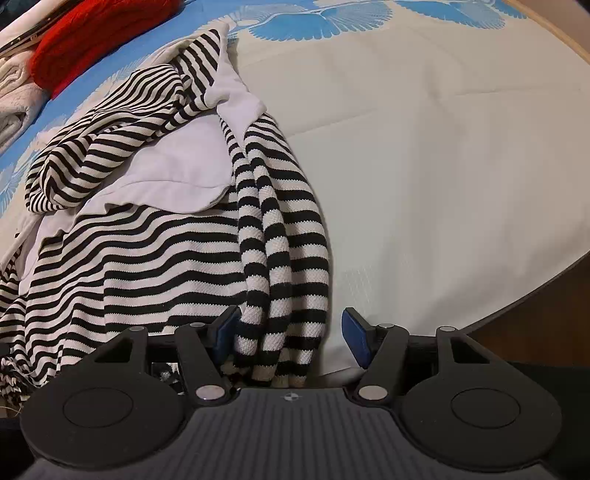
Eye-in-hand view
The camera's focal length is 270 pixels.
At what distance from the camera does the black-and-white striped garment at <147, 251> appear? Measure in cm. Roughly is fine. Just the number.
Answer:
21
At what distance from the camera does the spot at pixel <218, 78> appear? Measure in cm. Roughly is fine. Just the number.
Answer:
28
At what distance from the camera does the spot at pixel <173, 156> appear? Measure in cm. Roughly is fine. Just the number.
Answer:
25
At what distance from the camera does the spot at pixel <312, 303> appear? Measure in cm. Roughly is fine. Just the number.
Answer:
17
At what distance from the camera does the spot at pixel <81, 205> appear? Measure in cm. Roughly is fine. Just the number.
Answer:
27
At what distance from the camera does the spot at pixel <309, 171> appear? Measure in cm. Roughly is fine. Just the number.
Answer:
22
